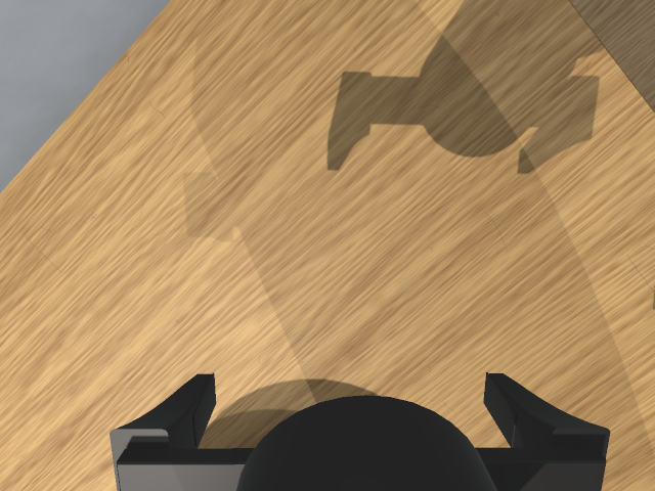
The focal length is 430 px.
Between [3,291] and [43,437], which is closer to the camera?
[3,291]

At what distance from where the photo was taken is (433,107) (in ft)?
0.86

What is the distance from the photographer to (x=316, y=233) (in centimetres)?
28.0

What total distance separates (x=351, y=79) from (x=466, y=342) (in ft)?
0.61

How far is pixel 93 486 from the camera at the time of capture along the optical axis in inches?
12.76

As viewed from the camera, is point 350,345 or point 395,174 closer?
point 395,174

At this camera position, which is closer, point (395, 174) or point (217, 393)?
point (395, 174)

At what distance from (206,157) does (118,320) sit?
0.13m

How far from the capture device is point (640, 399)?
301mm

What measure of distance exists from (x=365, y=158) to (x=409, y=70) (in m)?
0.06

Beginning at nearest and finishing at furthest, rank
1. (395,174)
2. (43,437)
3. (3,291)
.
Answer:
(395,174), (3,291), (43,437)

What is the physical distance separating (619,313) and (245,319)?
9.89 inches

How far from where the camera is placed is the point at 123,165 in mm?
273

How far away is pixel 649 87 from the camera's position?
0.85 metres

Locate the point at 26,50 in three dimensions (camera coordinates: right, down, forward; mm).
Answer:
(-137, -89, 196)

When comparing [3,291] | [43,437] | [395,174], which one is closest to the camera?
[395,174]

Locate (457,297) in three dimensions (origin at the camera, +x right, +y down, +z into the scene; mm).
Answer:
(87, 34, 287)

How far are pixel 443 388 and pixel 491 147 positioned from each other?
16.5 cm

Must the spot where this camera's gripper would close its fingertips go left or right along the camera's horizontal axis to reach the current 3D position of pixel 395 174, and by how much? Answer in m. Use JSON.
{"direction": "right", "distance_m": 0.034}

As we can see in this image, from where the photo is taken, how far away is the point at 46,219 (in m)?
0.28

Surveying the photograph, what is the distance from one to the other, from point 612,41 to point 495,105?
2.579ft

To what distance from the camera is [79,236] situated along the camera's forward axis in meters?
0.28

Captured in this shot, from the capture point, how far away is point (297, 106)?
0.26 meters

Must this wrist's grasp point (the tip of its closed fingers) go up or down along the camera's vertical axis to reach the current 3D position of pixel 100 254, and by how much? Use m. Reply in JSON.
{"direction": "up", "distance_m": 0.048}

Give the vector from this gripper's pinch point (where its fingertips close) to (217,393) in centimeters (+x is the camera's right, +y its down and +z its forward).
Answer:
(-8.7, 5.1, 14.2)

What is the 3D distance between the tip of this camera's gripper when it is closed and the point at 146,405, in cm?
20.9

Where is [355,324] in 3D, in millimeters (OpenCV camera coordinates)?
(19, 54, 293)
